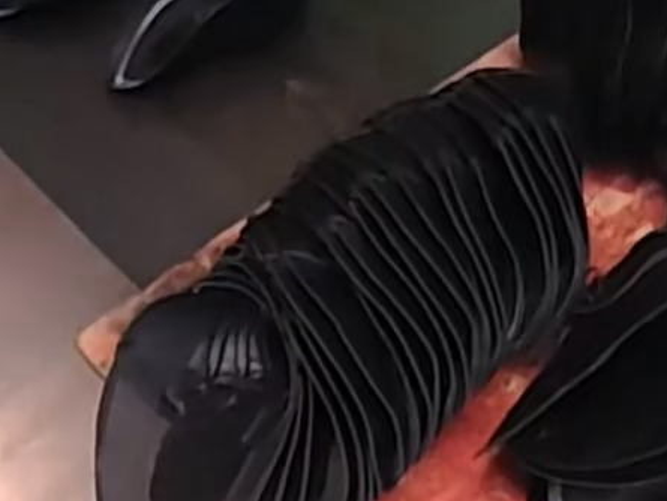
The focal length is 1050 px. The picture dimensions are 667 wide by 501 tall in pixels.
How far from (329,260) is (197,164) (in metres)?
0.375

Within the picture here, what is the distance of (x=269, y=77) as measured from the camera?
1.159m

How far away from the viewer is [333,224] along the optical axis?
73.8 centimetres

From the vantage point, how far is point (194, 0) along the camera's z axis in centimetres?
122.0

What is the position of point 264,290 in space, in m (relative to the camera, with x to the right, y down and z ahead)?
(-0.047, 0.028, 0.723)

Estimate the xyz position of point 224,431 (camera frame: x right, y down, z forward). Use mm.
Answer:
(-83, 137, 786)

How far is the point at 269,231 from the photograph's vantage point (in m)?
0.762

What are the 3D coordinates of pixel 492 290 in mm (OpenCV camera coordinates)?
(114, 29, 751)

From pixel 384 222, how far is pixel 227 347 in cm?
18.3

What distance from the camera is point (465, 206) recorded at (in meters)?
0.777

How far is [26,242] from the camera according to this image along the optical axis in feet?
3.326

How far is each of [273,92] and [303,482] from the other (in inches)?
21.48

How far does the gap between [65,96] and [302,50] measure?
0.265 meters

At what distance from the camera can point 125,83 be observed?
45.70 inches

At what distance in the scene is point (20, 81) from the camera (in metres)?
1.182

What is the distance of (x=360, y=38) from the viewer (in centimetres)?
121.5

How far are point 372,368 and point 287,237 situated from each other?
11.3 cm
